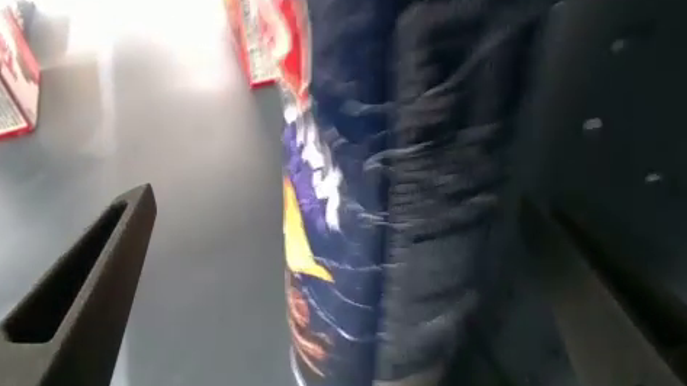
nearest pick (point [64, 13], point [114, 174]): Point [114, 174]
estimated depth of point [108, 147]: 31.2 cm
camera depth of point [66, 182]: 28.9 cm
